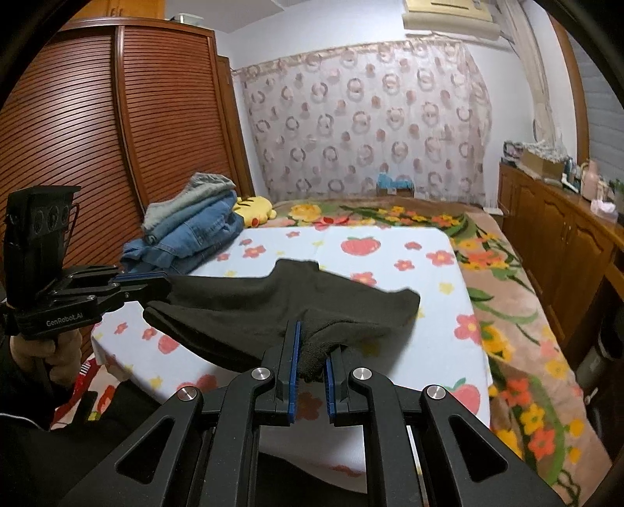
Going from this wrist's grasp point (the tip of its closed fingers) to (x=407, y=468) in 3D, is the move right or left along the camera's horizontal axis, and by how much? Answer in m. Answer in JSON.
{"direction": "right", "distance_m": 0.022}

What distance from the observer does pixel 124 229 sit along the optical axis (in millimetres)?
779

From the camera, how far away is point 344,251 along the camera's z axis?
466 millimetres

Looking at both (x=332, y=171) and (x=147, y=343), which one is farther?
(x=332, y=171)

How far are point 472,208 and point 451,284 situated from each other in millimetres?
1293

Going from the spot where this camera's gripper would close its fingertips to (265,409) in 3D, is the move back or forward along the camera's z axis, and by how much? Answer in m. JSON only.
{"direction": "back", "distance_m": 0.063}

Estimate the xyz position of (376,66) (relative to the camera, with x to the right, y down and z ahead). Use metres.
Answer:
(0.558, -1.669, 1.457)

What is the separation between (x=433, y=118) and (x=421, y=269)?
1880 mm

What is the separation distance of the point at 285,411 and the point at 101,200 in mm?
1022

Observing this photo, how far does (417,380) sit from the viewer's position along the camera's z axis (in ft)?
0.701

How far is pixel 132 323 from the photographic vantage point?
1.206 ft

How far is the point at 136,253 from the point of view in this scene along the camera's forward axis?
1.479 feet

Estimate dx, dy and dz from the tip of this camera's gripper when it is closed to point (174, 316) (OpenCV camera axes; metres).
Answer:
(-0.097, -0.003, 0.027)

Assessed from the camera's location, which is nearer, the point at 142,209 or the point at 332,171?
the point at 142,209

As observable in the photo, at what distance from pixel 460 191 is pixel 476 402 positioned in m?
2.085

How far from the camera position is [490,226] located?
1.041 meters

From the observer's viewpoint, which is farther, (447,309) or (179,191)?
(179,191)

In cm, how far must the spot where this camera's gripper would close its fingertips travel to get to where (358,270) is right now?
29.0

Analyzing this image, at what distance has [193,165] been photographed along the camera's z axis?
109.3 cm

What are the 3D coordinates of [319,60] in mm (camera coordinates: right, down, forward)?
(99, -1817, 1562)

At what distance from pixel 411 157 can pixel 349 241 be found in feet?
5.772

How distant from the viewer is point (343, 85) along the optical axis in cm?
164.7

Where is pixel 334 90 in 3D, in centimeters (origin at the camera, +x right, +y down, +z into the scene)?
(22.4, -153.4, 169.4)

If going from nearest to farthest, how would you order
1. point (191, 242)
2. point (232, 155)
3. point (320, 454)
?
1. point (320, 454)
2. point (191, 242)
3. point (232, 155)

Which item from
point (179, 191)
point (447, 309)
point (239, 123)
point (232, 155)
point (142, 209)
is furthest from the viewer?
point (239, 123)

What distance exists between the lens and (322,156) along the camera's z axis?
6.795 ft

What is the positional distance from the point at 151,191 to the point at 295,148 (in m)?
1.571
